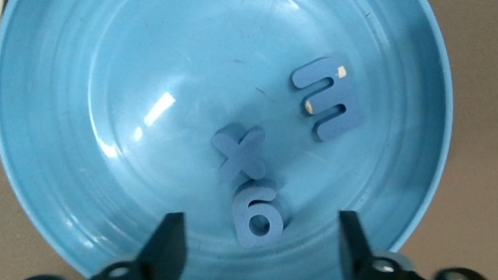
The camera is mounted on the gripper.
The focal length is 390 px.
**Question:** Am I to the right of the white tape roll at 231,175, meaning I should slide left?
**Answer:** not visible

**Question:** Find a plate and give the pixel.
**Answer:** 85,46

